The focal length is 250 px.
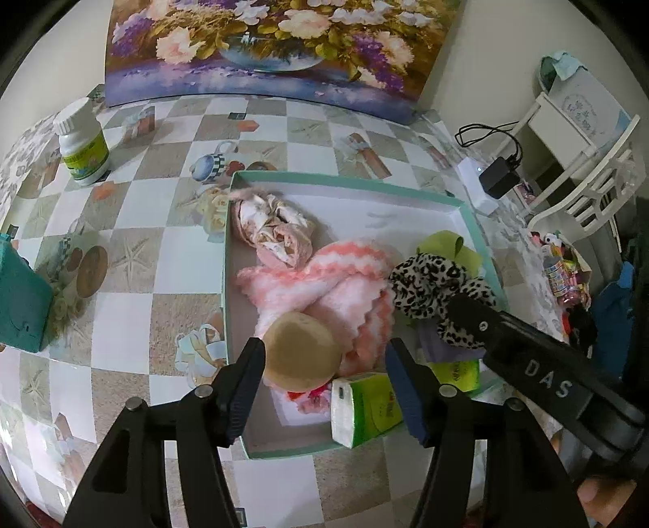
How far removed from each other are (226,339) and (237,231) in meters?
0.090

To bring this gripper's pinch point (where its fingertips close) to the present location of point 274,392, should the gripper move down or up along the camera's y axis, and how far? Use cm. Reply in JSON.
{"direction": "down", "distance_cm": 4.8}

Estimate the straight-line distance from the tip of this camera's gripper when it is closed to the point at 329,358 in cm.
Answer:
1.8

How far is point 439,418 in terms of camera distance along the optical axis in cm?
6.4

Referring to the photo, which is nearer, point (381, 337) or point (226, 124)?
point (381, 337)

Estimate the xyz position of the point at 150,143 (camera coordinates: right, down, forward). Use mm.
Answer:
(-223, -174, 229)

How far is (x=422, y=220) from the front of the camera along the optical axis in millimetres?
286

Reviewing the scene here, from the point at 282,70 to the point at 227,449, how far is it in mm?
487

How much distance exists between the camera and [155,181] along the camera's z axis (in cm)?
21.1

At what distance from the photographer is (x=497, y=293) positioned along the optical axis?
0.249m

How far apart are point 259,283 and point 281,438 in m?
0.118

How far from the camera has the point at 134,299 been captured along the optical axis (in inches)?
6.45

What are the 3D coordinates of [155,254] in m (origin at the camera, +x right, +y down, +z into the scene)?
(-0.149, -0.022, 0.184)

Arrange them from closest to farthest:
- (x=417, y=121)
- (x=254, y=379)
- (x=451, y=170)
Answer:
(x=254, y=379)
(x=451, y=170)
(x=417, y=121)

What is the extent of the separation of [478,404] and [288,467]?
14.9 centimetres

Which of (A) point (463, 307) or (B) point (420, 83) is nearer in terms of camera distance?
(A) point (463, 307)

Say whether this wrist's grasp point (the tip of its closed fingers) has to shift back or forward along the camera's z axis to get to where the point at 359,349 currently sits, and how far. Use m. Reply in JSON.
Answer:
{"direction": "forward", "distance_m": 0.042}

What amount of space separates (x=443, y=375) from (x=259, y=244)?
18.3 cm

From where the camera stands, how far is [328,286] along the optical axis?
0.572 feet

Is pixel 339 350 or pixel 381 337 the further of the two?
pixel 381 337

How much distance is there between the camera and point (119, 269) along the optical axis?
0.549ft

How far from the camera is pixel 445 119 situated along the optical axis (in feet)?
1.546

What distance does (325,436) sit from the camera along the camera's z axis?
16.4cm

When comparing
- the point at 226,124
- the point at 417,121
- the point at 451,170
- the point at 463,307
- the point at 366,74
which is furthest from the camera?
the point at 417,121

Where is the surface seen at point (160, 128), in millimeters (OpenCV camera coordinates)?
(-226, -207, 242)

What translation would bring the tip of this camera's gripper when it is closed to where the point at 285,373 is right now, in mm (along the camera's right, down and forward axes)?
(-22, 19, 5)

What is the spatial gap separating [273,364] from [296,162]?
0.751 feet
